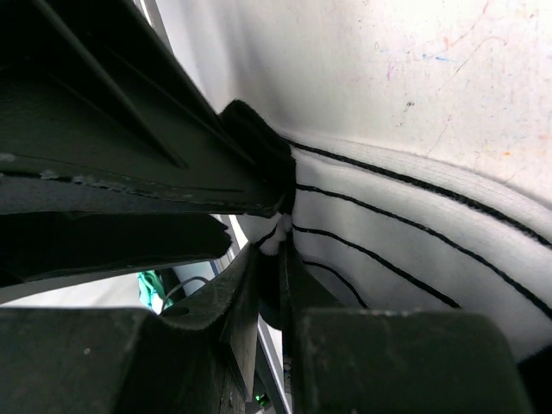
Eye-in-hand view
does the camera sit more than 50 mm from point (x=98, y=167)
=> Yes.
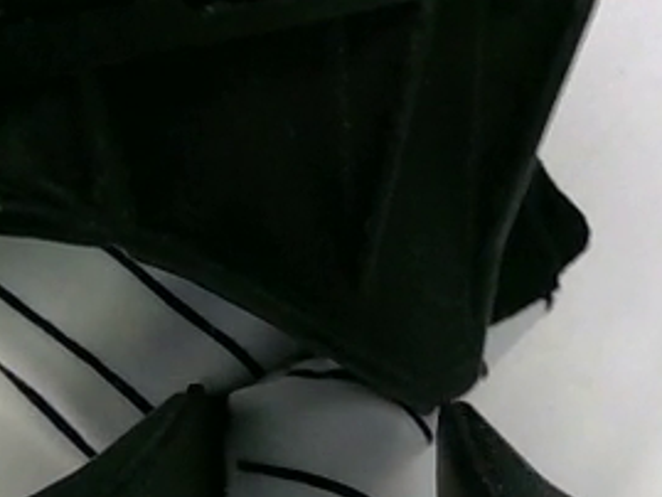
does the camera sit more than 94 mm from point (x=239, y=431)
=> Yes.
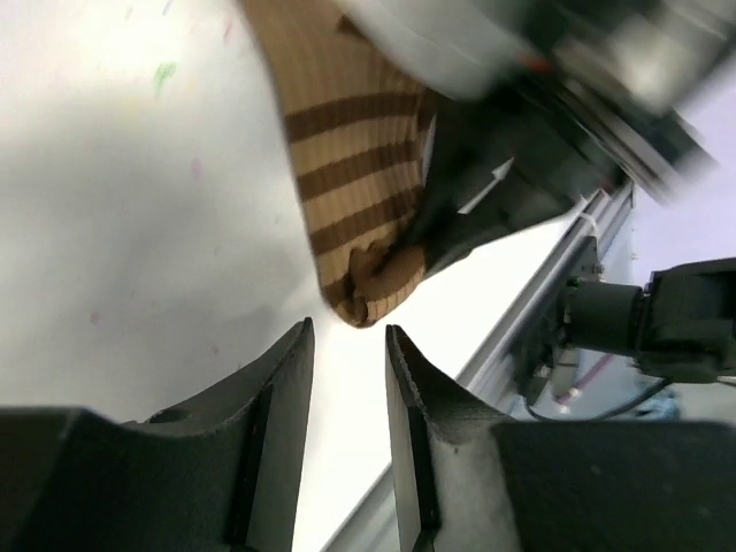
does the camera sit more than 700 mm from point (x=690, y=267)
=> No.
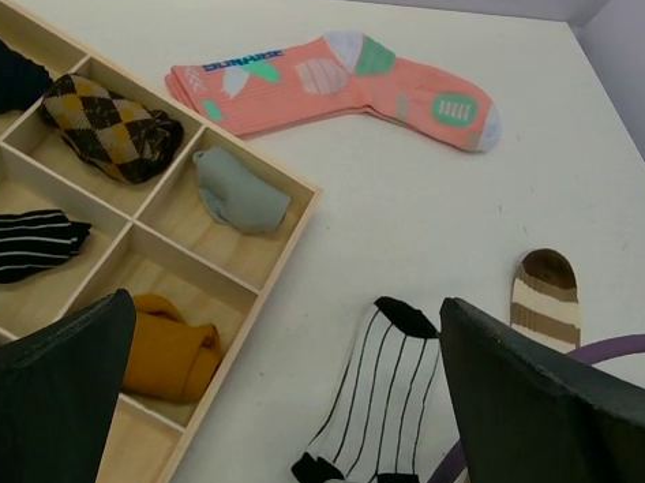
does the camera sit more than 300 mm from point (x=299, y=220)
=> Yes.
